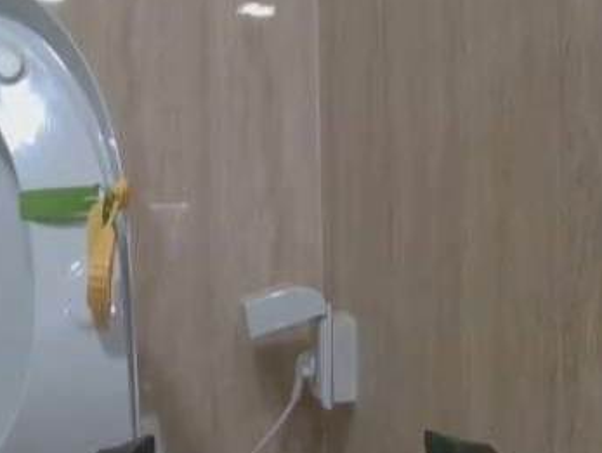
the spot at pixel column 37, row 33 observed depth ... 58 centimeters.
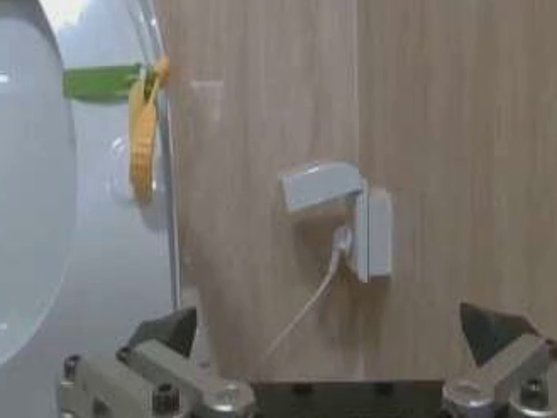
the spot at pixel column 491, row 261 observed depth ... 45 centimeters.
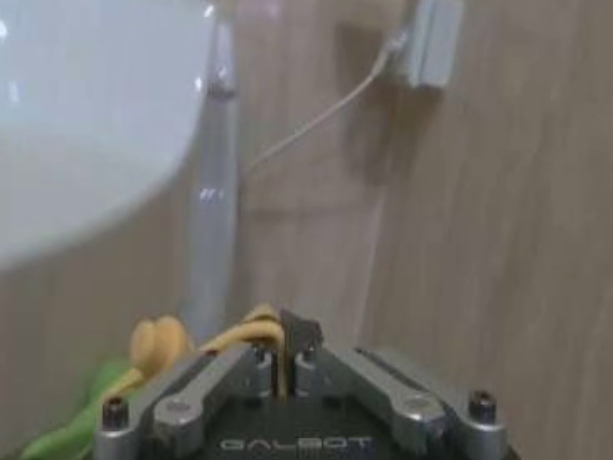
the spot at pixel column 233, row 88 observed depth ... 59 centimeters.
